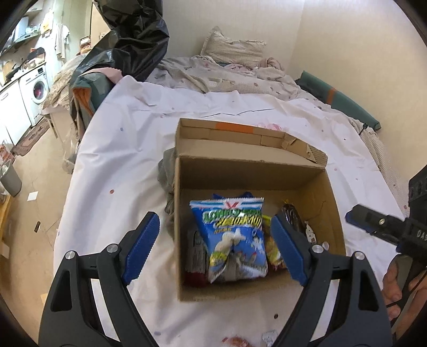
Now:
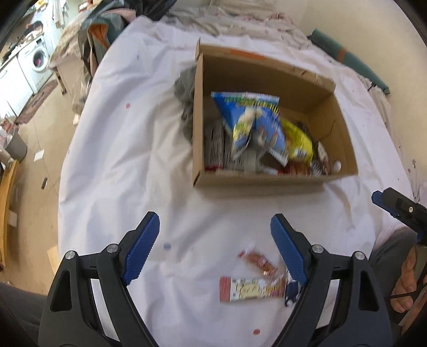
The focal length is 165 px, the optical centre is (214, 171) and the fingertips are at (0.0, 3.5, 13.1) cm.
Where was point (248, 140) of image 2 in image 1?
[226, 262]
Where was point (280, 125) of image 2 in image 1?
[261, 238]
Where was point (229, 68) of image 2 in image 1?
[209, 167]
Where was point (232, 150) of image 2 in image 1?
[209, 274]
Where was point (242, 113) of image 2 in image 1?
[219, 239]
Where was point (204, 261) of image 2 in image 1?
[191, 345]
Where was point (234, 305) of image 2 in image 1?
out of view
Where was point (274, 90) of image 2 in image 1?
[260, 179]
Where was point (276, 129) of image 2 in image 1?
[256, 247]
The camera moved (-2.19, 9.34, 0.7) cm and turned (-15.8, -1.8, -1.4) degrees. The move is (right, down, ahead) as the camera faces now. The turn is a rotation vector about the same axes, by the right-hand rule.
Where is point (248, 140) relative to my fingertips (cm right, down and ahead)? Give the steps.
Same point in image 1: (226, 262)
Lens distortion: too large to triangulate
Estimated depth: about 18.4 cm
Right of the camera: about 3.9 cm
Down from the camera: about -3.6 cm
Offset = (right, down, depth) - fingertips = (3.9, -3.6, 18.4) - (0.0, 3.5, 13.1) = (3.9, -7.1, 5.3) cm
Between the fingers? no
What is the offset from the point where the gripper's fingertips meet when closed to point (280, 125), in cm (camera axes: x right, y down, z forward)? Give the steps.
Same point in image 1: (261, 238)
Lens distortion: too large to triangulate
Estimated depth: about 20.2 cm
Right of the camera: about 8.8 cm
Down from the camera: about -6.1 cm
Offset = (right, down, depth) - fingertips = (8.8, -6.1, 20.2) - (0.0, 3.5, 13.1) = (8.8, -9.6, 7.1) cm
Between the fingers? no
